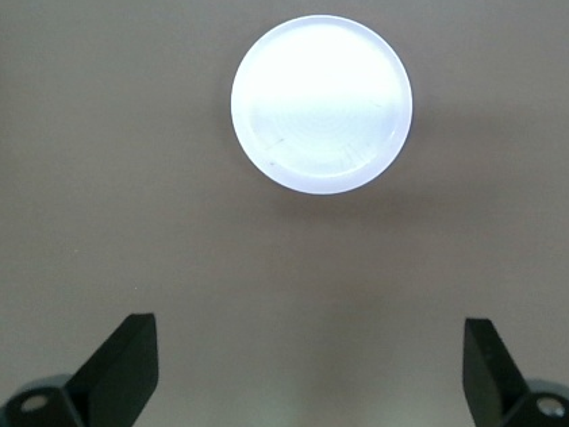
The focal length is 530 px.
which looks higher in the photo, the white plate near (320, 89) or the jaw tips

the white plate near (320, 89)

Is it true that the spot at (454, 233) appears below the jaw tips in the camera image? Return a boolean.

false

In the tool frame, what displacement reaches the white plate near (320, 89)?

left by 1.5cm, up by 6.7cm, forward by 39.0cm

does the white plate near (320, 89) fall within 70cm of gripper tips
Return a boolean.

true

